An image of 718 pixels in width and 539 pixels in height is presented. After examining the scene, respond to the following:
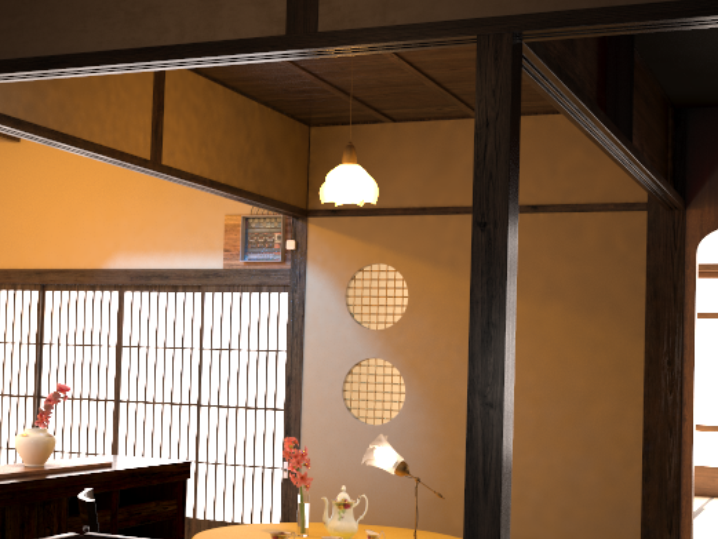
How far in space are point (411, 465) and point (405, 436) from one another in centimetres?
18

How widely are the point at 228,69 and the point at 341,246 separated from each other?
1.70 meters

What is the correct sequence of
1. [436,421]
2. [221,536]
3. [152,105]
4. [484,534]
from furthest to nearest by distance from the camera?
[436,421] > [152,105] > [221,536] > [484,534]

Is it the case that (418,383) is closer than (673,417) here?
No

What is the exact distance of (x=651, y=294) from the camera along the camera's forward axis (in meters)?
7.09

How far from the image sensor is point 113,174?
8505 millimetres

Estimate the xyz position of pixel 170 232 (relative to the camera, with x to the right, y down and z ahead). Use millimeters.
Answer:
(-1290, -253, 8295)

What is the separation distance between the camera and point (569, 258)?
7282mm

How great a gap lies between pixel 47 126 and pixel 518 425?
3424 millimetres

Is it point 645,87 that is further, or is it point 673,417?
point 673,417

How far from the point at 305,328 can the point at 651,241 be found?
2.23 metres

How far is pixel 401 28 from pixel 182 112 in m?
3.05

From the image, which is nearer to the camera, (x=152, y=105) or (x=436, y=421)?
(x=152, y=105)

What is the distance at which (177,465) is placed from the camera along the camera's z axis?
6153 millimetres

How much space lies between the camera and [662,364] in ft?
23.1

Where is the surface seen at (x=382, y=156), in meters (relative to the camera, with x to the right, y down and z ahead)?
(0.15, -0.71, 7.77)

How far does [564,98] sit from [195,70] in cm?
280

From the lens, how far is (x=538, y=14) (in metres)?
3.43

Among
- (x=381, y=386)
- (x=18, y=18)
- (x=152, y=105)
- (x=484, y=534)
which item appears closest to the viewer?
(x=484, y=534)

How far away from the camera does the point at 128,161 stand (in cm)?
593

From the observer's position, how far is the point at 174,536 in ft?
20.2

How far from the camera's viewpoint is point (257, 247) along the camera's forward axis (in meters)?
8.03

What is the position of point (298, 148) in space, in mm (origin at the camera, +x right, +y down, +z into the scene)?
(-389, -773, 7807)
